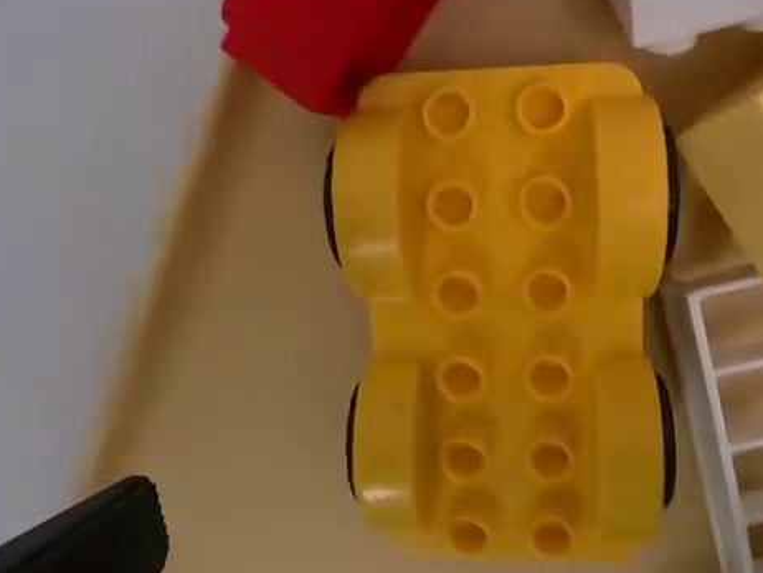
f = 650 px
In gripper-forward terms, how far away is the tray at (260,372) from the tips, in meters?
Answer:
Something like 0.058 meters.
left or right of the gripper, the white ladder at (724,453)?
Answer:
I'd say right.
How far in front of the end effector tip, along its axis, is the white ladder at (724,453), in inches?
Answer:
Estimated 1.2 inches.
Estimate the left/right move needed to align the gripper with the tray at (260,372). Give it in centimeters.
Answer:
I'd say 5.1 centimeters to the left.
